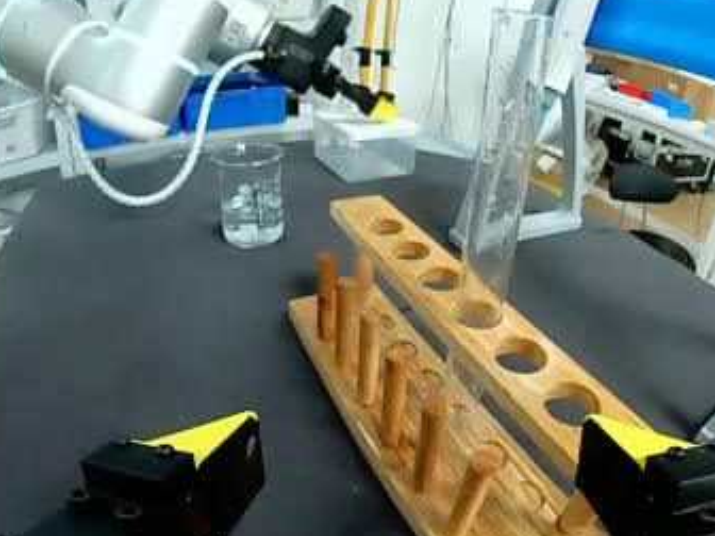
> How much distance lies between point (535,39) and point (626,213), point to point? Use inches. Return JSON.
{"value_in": 106.5}
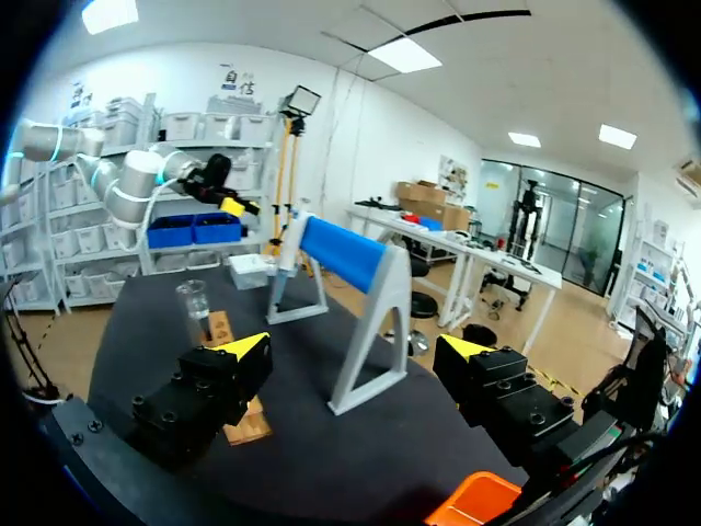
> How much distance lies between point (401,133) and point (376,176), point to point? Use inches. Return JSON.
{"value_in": 35.2}
